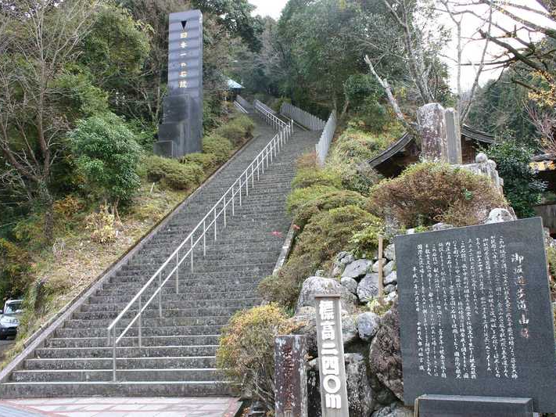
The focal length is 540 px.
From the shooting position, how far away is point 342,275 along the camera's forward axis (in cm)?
852

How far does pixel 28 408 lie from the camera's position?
307 inches

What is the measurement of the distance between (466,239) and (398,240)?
0.78 metres

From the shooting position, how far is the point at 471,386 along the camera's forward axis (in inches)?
205

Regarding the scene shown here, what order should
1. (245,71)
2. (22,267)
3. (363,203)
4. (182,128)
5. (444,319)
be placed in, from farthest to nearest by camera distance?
(245,71) > (182,128) > (22,267) > (363,203) > (444,319)

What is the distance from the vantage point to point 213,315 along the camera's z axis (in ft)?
33.6

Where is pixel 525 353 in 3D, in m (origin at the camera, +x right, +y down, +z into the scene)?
(2.33, 1.36, 4.98)

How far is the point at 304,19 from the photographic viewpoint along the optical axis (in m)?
26.1

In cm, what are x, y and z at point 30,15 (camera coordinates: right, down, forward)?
(-699, -545, 1532)

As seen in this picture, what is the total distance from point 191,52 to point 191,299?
13766 millimetres

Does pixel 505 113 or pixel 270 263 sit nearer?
pixel 270 263

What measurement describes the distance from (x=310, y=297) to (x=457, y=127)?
18.1ft

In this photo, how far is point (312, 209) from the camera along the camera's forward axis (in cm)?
1177

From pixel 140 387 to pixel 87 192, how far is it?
9.59 m

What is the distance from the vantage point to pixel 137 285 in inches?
479

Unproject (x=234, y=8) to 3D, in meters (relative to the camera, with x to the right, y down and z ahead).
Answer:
(-2.47, -11.51, 30.93)

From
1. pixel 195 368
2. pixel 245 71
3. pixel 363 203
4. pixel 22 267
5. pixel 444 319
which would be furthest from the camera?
pixel 245 71

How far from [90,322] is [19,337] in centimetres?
216

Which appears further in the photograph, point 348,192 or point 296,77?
point 296,77

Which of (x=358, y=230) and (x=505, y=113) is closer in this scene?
(x=358, y=230)

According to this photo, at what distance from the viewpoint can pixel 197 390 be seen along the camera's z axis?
804 centimetres

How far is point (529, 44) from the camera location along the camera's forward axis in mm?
17276

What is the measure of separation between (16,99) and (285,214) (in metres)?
8.54
